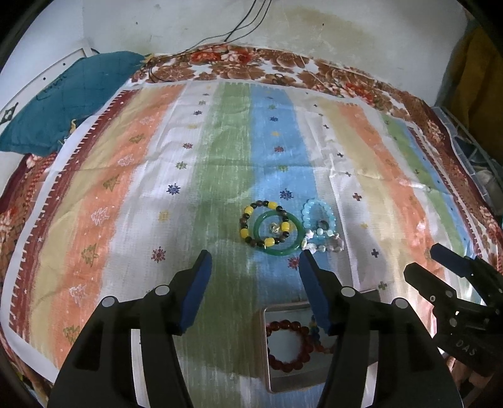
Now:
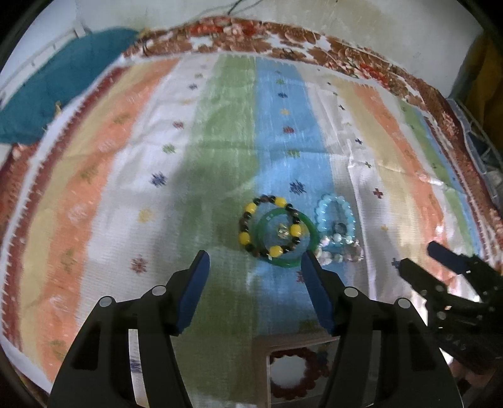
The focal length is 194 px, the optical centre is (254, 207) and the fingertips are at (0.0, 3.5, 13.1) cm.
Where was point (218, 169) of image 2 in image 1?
[222, 181]
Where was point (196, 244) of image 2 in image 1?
[206, 237]
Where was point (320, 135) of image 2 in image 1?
[305, 151]
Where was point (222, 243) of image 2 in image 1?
[227, 237]
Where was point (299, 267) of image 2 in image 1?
[289, 256]
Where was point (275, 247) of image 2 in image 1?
[269, 238]
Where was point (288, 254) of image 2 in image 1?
[280, 244]
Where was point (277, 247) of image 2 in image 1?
[270, 238]
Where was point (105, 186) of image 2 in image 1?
[126, 193]
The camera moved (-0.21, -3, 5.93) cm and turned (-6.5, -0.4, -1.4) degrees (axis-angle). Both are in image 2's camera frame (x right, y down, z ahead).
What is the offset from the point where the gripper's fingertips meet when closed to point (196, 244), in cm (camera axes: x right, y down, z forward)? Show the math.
Same point in image 1: (206, 237)
Lens distortion: small
Corrected for the turn = (206, 237) rotated by (6.5, 0.4, 1.4) degrees = (207, 214)
Parallax in y = 214 − 244 = -30 px
Pixels from centre = 214 − 207 = 7 px
Depth = (focal length × move down − pixels from centre × move ahead) / parallax = (194 × (-3) − 7 × 5.93) / (-30) = (-582 − 41.51) / (-30) = -623.51 / (-30) = 20.8 cm
Right of the camera ≈ -6.6 cm
Down from the camera ≈ 4.2 cm
Offset = (right, down, depth) − fingertips = (-6.6, 4.2, 20.8) − (0.0, 3.5, 13.1) = (-6.6, 0.7, 7.7) cm
Would closing now pinch that exact spot? no
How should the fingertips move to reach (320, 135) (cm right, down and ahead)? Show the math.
Same point in image 1: (305, 151)
Lens distortion: too large to triangulate
Depth by eye ≈ 31.0 cm
Right of the camera ≈ 11.5 cm
Down from the camera ≈ -12.7 cm
Offset = (right, down, depth) − fingertips = (11.5, -12.7, 31.0) − (0.0, 3.5, 13.1) = (11.5, -16.2, 17.9) cm
Would closing now pinch that exact spot? no
